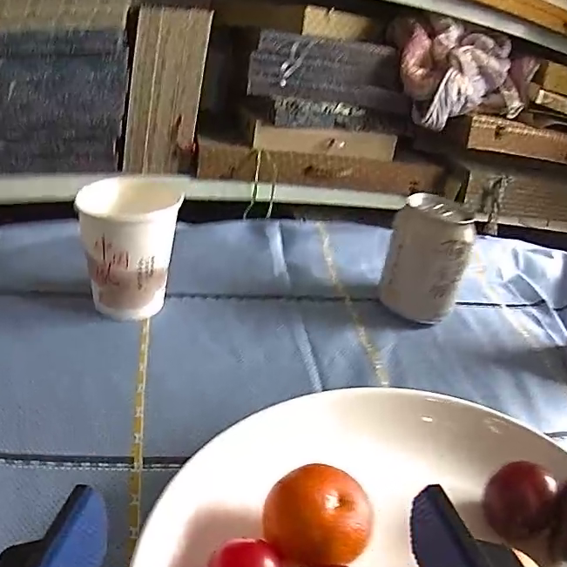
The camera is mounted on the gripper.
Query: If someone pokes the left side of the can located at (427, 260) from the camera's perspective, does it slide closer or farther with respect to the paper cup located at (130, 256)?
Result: Farther.
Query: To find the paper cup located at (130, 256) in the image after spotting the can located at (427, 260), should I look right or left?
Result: Left.
